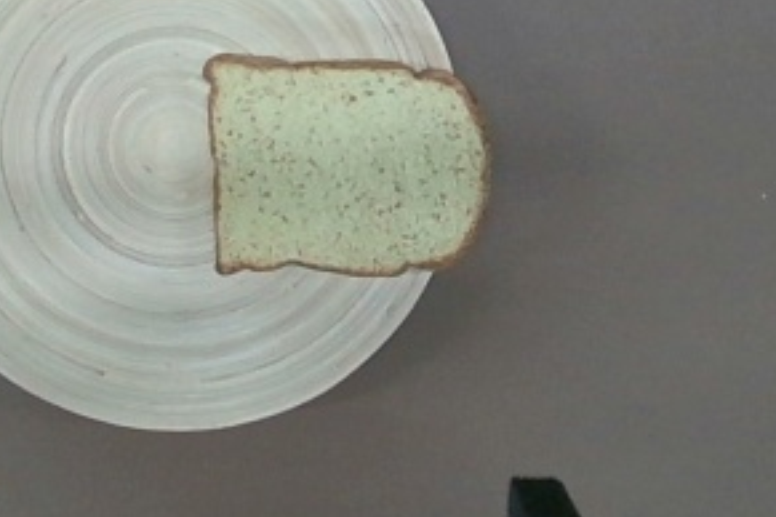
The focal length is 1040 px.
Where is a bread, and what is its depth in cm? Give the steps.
Location: (350, 161)
Edge pixels: (218, 163), (489, 169)
Apparent size = sqrt((489 - 218)^2 + (169 - 163)^2) = 271 px
Actual size: about 13.9 cm
Depth = focal length * actual size / apparent size = 1040 * 13.9 / 271 = 53.3 cm
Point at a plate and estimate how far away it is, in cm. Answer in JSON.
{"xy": [41, 110], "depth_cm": 55.2}
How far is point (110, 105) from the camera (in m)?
0.556
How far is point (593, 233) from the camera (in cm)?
57.7
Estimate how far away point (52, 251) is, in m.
0.561
